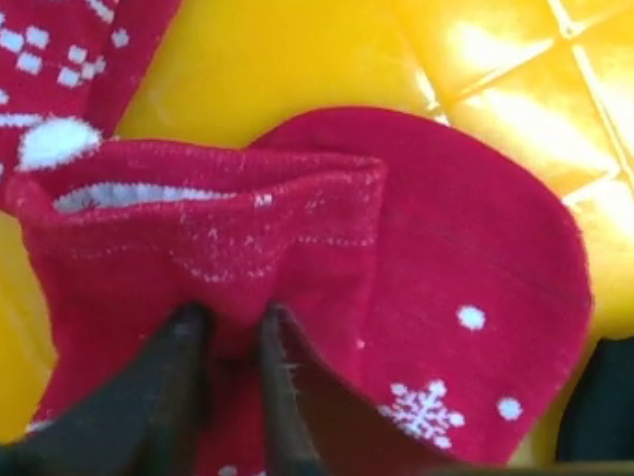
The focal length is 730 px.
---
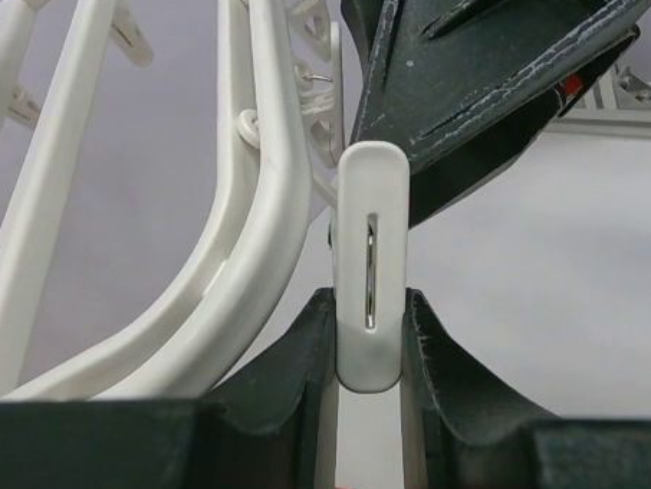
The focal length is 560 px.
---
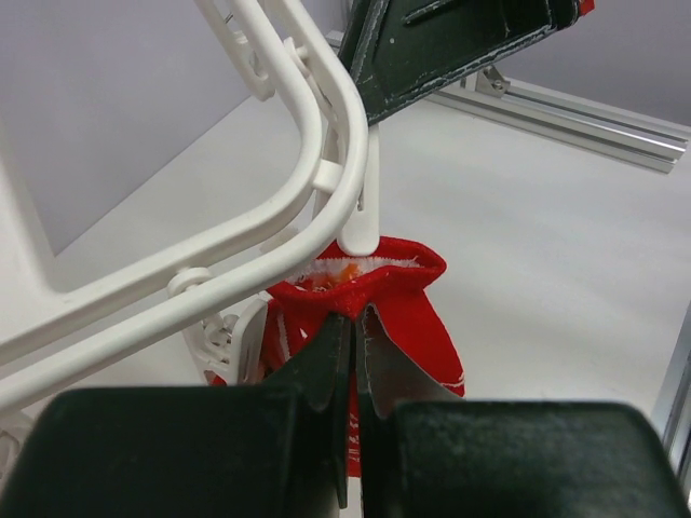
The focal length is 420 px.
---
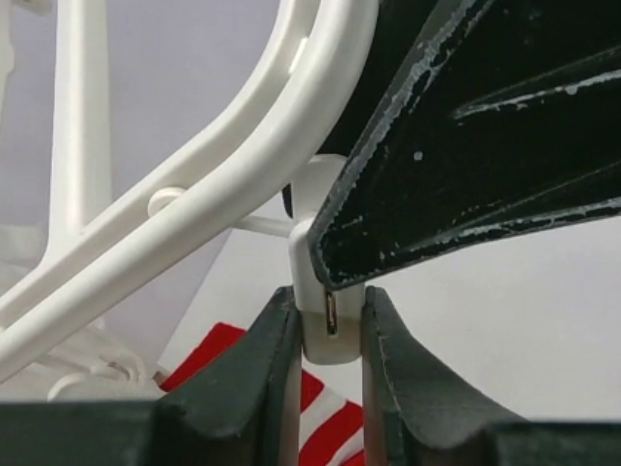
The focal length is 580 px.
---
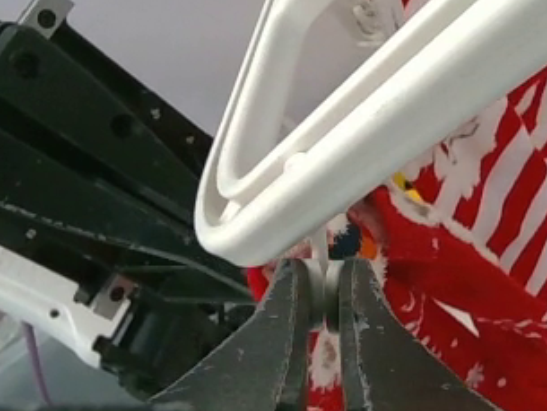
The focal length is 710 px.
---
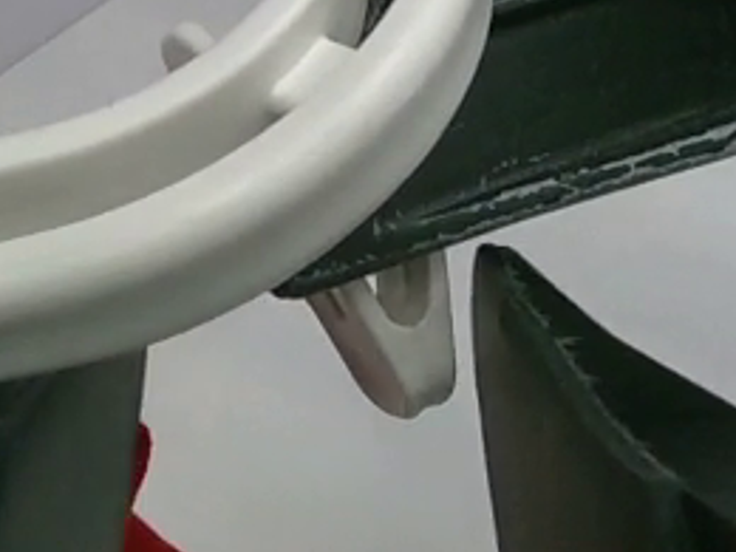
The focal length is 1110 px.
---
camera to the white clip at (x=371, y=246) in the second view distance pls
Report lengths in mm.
122
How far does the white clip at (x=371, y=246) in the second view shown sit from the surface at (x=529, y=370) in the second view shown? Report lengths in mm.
444
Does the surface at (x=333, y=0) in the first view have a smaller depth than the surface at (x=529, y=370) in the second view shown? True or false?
True
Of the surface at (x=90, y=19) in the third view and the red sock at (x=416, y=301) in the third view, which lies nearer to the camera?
red sock at (x=416, y=301) in the third view
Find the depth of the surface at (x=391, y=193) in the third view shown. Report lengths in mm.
580
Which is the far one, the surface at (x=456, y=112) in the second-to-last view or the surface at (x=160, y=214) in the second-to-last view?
surface at (x=160, y=214) in the second-to-last view
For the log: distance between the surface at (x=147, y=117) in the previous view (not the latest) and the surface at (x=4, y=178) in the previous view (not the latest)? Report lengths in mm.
50
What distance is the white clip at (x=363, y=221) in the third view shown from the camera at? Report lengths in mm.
141
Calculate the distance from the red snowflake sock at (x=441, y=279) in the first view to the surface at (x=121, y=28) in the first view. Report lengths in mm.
78
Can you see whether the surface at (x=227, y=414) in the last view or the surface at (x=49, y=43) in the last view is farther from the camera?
surface at (x=49, y=43) in the last view
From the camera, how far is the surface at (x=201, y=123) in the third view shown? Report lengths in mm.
680
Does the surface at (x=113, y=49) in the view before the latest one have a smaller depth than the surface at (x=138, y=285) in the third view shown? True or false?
False
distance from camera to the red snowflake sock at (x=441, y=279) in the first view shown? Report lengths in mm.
146
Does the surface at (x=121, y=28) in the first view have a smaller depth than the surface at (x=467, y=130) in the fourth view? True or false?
False
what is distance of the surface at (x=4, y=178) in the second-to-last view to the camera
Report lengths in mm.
209
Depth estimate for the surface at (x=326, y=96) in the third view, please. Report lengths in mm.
124
